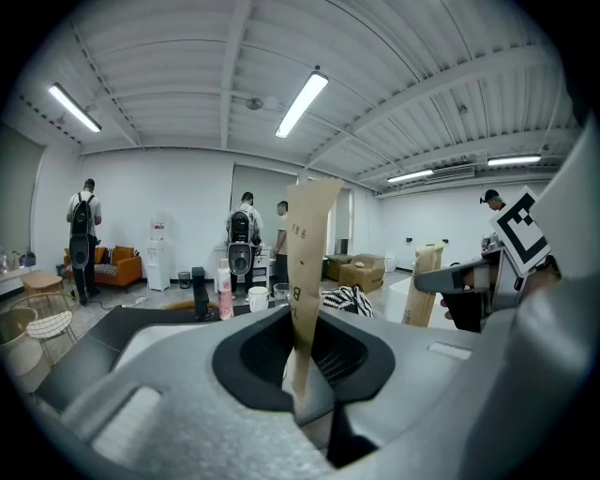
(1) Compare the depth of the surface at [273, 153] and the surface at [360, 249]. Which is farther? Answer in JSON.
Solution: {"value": "surface at [360, 249]"}
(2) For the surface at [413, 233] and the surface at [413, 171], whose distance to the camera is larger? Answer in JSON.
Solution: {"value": "surface at [413, 233]"}
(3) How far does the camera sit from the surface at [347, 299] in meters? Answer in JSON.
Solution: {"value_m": 1.27}
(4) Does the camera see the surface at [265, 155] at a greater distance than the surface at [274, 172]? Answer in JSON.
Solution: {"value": false}
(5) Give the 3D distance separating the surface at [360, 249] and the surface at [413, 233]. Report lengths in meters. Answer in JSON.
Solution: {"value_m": 1.86}
